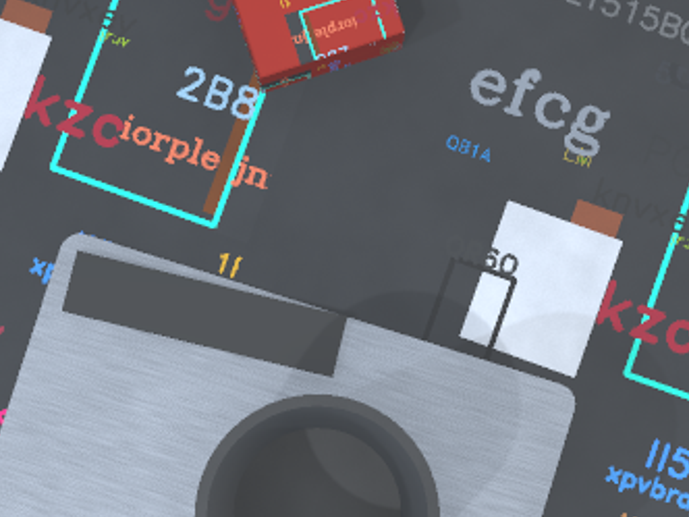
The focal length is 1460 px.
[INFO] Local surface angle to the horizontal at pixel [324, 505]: 0°
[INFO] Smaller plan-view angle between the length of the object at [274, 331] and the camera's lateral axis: 14°
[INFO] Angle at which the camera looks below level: 81°
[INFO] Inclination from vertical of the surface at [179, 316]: 90°
